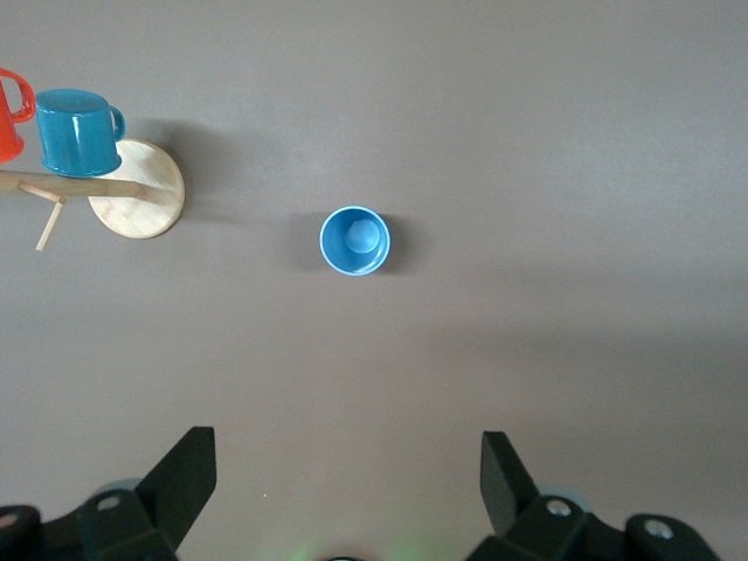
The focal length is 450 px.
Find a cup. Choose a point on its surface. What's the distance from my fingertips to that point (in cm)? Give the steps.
Where the fingertips would meet: pixel (349, 456), depth: about 16.4 cm
Cup: pixel (82, 127), depth: about 45.3 cm
Ahead = object depth - fingertip depth = 45.3 - 16.4 = 28.9 cm
Right of the fingertips: about -28.8 cm
Down from the fingertips: about -22.1 cm
Straight-line distance = sqrt(ahead^2 + right^2 + down^2) = sqrt(28.9^2 + (-28.8)^2 + (-22.1)^2) = 46.4 cm
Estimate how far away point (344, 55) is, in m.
0.576
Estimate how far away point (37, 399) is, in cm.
67.9
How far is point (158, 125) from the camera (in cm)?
60.2
